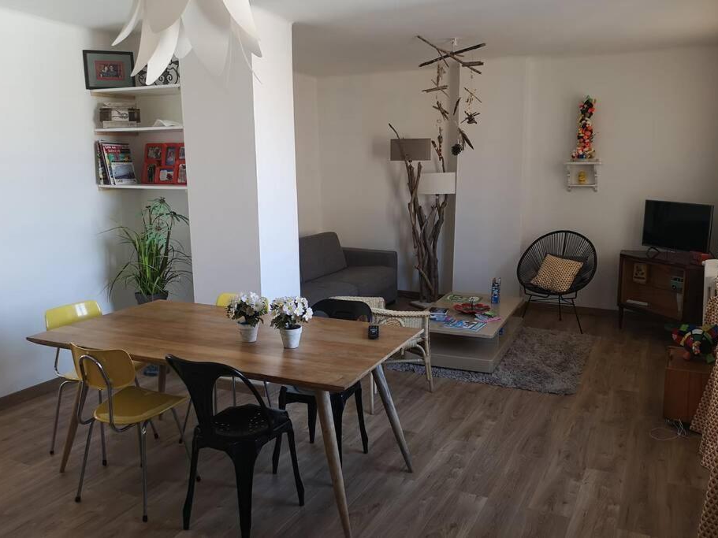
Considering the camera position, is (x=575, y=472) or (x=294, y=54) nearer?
(x=575, y=472)

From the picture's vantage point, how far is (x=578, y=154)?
618 cm

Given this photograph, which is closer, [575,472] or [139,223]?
[575,472]

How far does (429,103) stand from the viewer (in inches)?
271

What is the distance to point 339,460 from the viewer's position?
2.74 m

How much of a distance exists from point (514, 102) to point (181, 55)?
4659mm

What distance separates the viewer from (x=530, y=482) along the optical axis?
318cm

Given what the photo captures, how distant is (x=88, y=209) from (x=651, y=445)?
14.0 ft

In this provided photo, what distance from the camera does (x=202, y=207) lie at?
14.2 feet

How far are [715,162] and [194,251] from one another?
4.90 metres

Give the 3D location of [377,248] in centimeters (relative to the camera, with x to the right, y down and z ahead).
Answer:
(24, -25, 754)

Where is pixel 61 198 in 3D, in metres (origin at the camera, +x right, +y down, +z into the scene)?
(-2.20, -0.52, 4.55)

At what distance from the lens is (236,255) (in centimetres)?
428

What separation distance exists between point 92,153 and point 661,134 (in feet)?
17.1

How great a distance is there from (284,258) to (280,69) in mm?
1325

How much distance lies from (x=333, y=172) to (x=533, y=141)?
245 centimetres

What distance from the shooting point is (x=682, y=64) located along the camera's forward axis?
576 cm

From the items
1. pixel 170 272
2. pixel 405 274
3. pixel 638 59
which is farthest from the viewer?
pixel 405 274

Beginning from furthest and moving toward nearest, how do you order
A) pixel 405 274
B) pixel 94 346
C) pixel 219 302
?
1. pixel 405 274
2. pixel 219 302
3. pixel 94 346

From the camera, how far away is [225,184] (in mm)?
4212

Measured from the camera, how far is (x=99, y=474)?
3363 mm

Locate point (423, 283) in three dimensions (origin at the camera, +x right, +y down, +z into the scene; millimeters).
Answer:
(726, 168, 6804)
